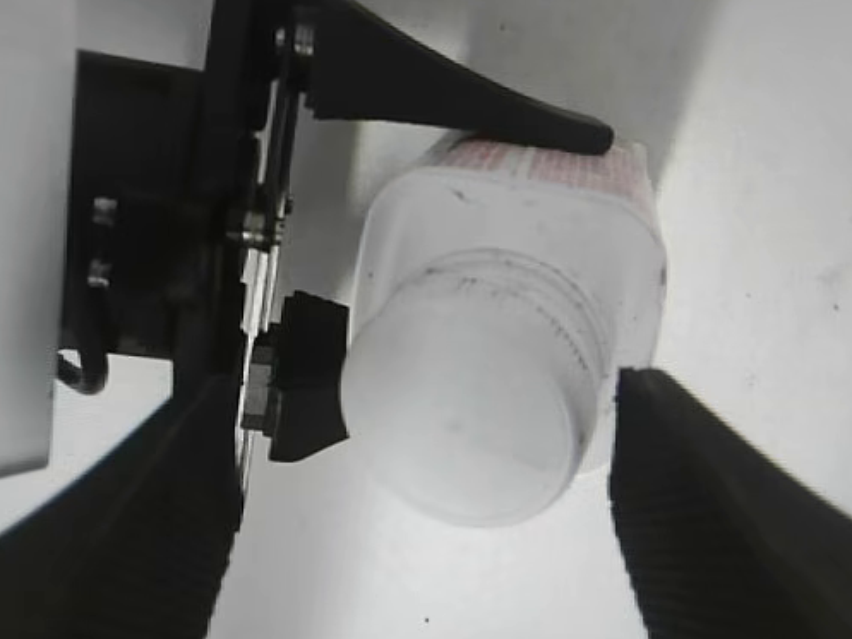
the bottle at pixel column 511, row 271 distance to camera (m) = 0.13
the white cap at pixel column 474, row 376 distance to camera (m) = 0.12
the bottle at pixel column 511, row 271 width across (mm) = 54
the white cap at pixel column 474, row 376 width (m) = 0.04
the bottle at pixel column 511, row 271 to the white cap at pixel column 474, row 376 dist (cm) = 2
